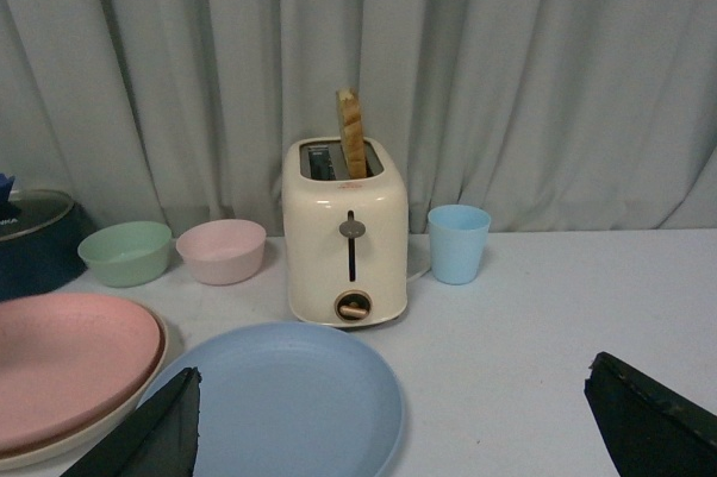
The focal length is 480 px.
Input: What distance lies between the blue plate @ (303, 418) and the tips of the gripper?
[A] 13.4 inches
[B] 8.5 inches
[C] 5.5 inches
[D] 3.5 inches
Output: [A] 13.4 inches
